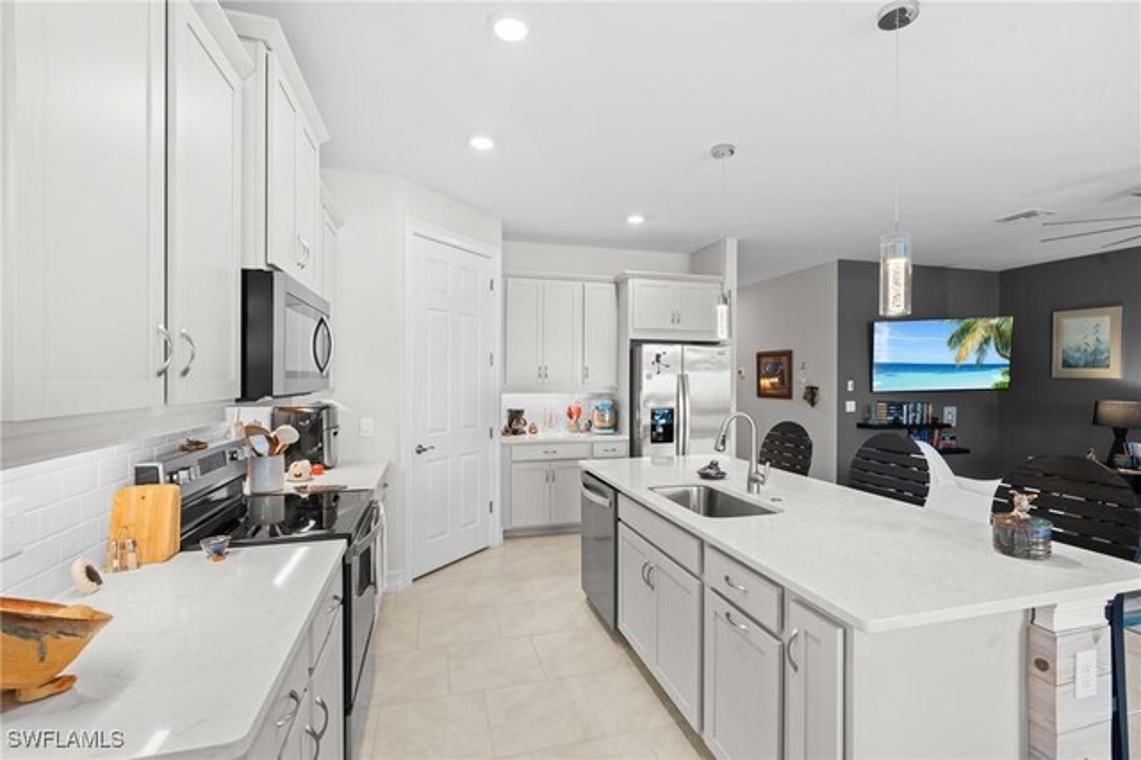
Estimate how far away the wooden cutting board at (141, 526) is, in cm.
148.0
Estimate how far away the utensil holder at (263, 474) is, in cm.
218.2
